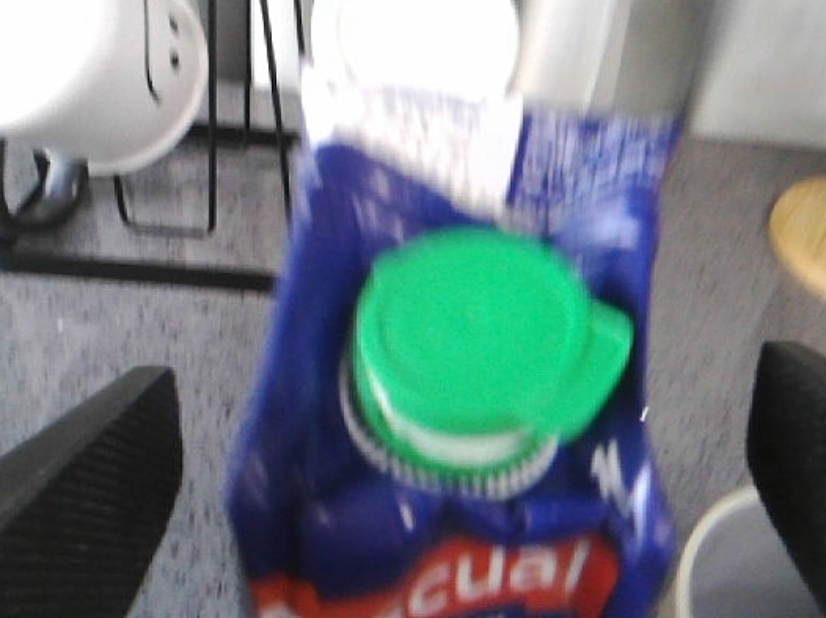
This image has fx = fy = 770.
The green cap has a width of 0.03 meters.
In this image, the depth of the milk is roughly 0.10 meters.
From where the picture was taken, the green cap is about 0.10 meters away.
